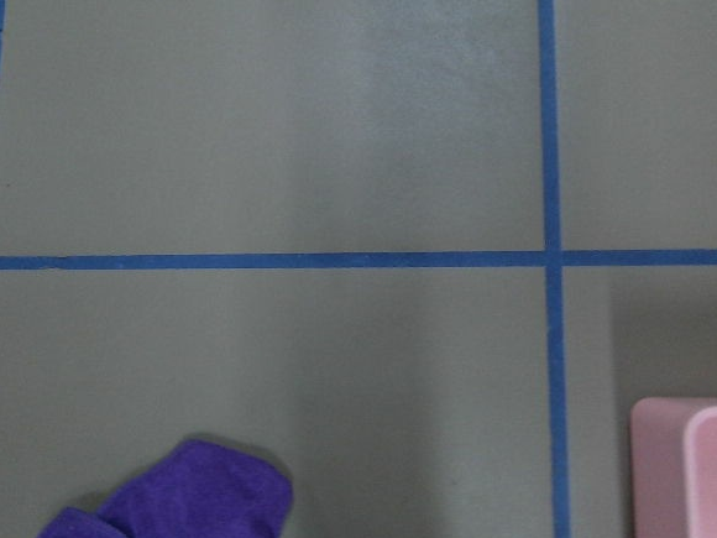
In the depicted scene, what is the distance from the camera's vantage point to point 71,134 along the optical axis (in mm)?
415

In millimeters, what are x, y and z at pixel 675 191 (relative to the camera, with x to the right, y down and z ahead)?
(195, -48, 352)

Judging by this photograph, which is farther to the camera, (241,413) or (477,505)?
(241,413)

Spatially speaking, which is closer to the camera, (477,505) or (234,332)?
(477,505)

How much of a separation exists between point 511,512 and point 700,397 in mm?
131

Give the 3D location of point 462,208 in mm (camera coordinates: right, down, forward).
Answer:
(68, -39, 370)

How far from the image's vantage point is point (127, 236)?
402 mm

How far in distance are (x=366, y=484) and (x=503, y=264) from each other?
165 mm

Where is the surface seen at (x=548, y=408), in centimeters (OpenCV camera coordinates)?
(11.6, 8.6, 35.2)

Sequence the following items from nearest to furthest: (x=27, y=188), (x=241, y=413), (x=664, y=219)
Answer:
(x=664, y=219) < (x=241, y=413) < (x=27, y=188)

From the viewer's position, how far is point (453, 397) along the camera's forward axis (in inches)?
14.20

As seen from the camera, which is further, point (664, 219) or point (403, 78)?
point (403, 78)

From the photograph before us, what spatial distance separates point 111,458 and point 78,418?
3.7cm

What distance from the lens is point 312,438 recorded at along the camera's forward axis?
14.65 inches

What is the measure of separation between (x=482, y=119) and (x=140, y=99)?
0.794ft

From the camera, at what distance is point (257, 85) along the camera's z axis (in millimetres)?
398

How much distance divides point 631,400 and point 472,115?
0.20 meters

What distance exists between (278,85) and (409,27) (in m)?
0.10

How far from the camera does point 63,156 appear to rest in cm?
41.5

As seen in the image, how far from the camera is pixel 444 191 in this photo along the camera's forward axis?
0.37m

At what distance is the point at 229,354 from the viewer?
0.39m

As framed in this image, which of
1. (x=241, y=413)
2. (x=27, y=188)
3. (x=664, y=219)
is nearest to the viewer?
(x=664, y=219)

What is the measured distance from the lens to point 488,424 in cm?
35.6
